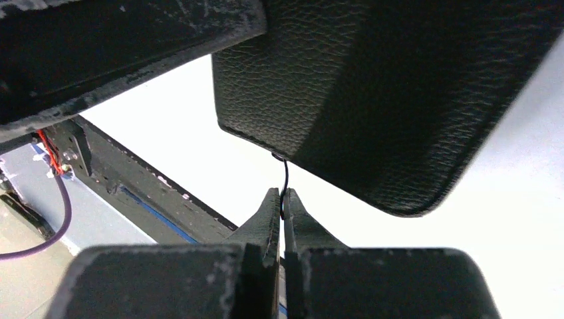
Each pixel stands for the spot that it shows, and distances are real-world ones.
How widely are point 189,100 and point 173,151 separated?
0.183 feet

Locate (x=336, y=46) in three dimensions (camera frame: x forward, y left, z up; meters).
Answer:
(0.098, -0.018, 0.040)

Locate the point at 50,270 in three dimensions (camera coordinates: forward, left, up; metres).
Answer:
(1.173, 0.970, -0.456)

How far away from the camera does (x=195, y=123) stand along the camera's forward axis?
18.2 cm

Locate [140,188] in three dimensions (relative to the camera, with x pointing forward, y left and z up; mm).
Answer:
(278, 140, -27)

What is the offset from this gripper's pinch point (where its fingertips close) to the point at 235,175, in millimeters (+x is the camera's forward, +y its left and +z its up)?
(39, 31, 8)

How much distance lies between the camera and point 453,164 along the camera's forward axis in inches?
3.88

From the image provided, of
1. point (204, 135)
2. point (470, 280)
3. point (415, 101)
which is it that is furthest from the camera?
point (204, 135)

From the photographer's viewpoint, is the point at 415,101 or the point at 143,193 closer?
the point at 415,101

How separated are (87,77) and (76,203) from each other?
17.64 inches

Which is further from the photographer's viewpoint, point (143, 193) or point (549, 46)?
point (143, 193)

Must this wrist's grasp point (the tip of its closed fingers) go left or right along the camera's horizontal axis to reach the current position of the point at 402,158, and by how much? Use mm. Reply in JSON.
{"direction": "right", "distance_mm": 44}

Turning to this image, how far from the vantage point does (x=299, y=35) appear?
0.103 m

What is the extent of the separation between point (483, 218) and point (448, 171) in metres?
0.035

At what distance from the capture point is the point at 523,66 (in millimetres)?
76

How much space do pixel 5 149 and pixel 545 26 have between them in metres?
0.426

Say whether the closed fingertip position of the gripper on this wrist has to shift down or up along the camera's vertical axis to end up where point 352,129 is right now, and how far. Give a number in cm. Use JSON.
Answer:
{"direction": "up", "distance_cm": 2.9}

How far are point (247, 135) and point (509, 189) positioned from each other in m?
0.113

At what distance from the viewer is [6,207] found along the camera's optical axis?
707mm

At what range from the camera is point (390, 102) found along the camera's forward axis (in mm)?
98

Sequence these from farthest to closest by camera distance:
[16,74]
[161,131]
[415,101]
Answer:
[161,131] → [415,101] → [16,74]

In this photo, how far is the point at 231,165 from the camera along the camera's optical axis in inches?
7.31

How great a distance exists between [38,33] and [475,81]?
11.7 cm

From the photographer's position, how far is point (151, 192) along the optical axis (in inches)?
10.52

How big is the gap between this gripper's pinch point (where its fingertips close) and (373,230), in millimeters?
52

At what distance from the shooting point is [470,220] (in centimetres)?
12.0

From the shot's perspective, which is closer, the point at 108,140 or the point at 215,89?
the point at 215,89
